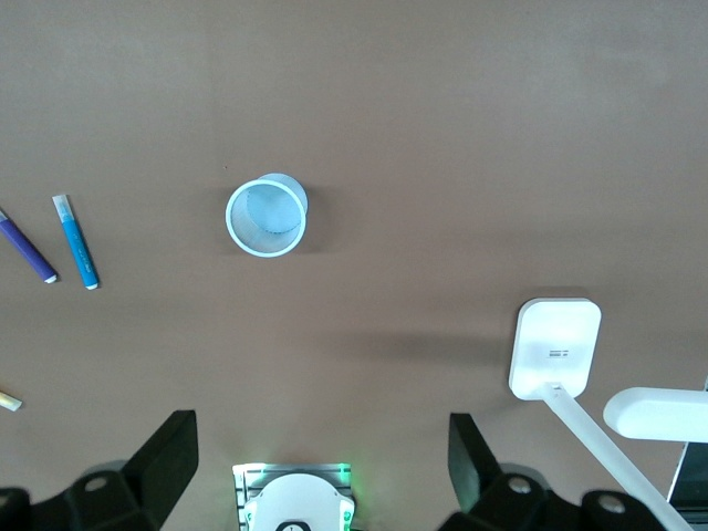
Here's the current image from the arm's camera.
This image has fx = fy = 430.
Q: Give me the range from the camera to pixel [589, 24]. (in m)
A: Depth: 0.517 m.
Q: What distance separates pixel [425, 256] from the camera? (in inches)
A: Close to 23.8 in.
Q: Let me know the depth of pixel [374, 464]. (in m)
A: 0.719 m or so.
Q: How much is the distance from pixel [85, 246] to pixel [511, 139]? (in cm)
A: I'd say 59.3 cm.
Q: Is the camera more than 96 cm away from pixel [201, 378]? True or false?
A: false
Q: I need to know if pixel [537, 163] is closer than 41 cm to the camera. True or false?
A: false
